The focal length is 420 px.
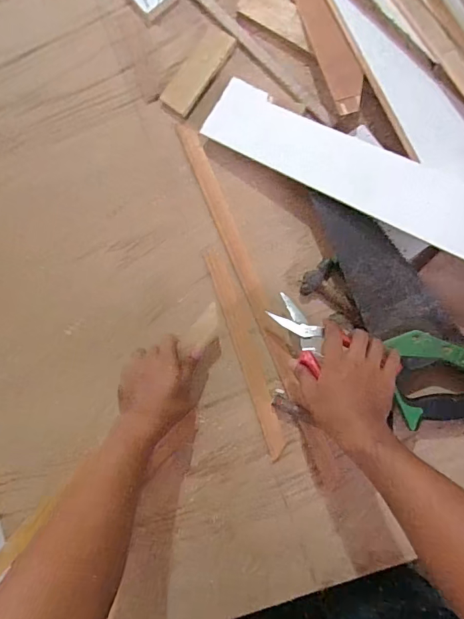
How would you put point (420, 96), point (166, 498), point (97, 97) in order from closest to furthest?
point (420, 96) → point (166, 498) → point (97, 97)

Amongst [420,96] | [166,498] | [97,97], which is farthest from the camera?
[97,97]

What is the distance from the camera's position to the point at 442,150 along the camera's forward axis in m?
0.558

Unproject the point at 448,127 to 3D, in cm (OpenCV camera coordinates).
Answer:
(28.2, -23.8, 55.3)

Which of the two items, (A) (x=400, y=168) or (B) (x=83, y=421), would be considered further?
(B) (x=83, y=421)

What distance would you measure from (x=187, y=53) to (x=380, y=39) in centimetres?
29.8

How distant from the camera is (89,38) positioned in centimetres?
71.6

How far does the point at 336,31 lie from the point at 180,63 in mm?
248

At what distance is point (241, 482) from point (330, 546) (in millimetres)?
150

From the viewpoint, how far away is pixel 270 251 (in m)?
0.639

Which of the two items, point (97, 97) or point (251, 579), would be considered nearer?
point (251, 579)

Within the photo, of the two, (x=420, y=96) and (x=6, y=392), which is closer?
(x=420, y=96)

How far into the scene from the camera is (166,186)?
0.666m

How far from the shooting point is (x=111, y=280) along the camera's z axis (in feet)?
2.179

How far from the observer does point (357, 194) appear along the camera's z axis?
24.11 inches

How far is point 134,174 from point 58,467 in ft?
1.544

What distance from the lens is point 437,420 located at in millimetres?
578

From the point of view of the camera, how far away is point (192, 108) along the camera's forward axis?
66.9cm

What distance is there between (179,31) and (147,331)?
49.5cm

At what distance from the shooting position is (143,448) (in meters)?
0.468

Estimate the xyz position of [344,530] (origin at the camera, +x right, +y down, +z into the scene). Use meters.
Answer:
(0.159, 0.311, 0.596)

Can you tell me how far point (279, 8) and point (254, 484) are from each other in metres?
0.725

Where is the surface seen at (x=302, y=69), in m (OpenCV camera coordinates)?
(0.110, -0.376, 0.662)
